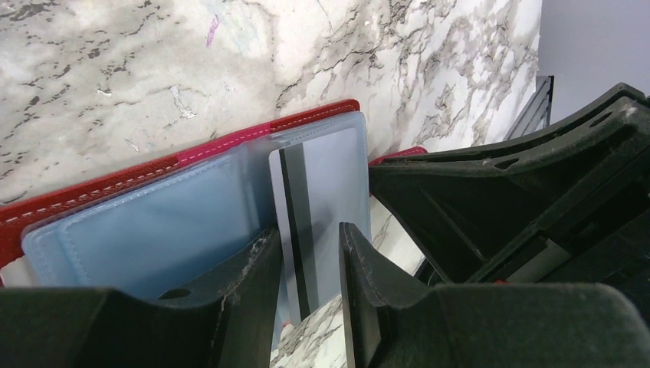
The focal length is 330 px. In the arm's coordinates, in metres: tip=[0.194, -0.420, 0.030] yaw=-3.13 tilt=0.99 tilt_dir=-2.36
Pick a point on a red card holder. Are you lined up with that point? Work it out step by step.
Red card holder: pixel (30, 211)
Where the gripper would land if lowered vertically: (305, 227)
Gap right in the picture ~ -0.091 m
Gap up in the picture ~ 0.027 m
Picture right, in the arm's axes = (cos(yaw), sin(yaw)) = (cos(-3.13), sin(-3.13)) = (-1.000, -0.012)
Picture up, in the arm's axes = (-sin(yaw), cos(yaw)) = (0.012, -1.000)
Move = gap right * picture right + gap up * picture up = -0.091 * (-1.000, -0.012) + 0.027 * (0.012, -1.000) = (0.091, -0.026) m
New position = tip + move = (0.194, -0.420) + (0.091, -0.026) = (0.285, -0.446) m
Length of the move = sqrt(0.091**2 + (-0.026)**2) = 0.095 m
Lined up (within 0.02 m)? 0.095 >= 0.02, so no
